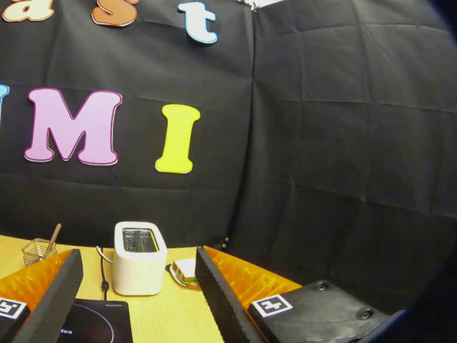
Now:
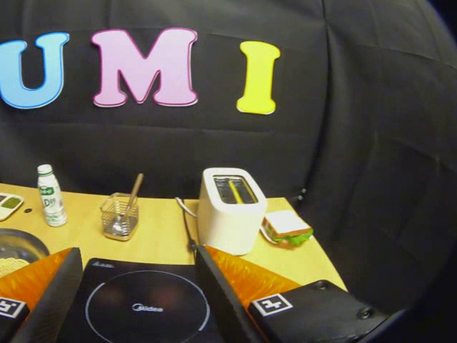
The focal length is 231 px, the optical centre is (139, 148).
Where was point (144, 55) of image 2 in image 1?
[73, 116]
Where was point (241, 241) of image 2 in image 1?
[147, 284]
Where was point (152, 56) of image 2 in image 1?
[79, 117]
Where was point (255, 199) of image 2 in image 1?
[157, 249]
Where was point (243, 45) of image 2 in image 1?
[165, 108]
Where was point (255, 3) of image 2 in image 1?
[184, 64]
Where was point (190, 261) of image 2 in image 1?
[102, 297]
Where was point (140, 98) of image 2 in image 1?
[66, 156]
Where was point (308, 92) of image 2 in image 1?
[227, 149]
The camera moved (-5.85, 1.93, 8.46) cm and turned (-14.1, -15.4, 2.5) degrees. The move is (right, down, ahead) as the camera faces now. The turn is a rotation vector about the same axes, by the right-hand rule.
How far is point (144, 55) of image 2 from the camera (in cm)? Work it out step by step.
Match in image 1: (73, 116)
Lens distortion: too large to triangulate
Depth ≈ 78.0 cm
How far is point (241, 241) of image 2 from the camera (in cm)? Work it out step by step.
Match in image 1: (147, 284)
Lens distortion: too large to triangulate
Depth ≈ 43.1 cm
